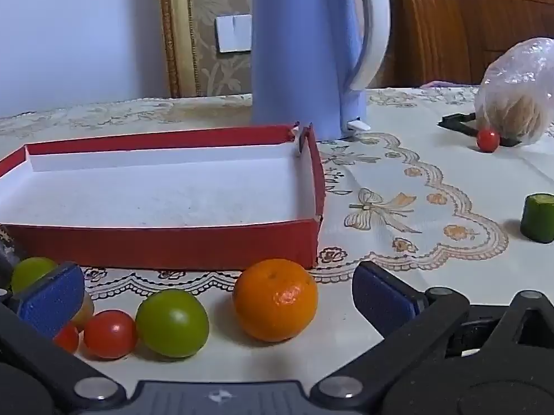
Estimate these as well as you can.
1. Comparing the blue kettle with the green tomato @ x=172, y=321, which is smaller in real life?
The green tomato
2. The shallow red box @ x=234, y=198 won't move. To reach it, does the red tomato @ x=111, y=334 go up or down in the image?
Up
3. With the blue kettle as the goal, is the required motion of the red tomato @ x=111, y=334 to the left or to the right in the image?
Right
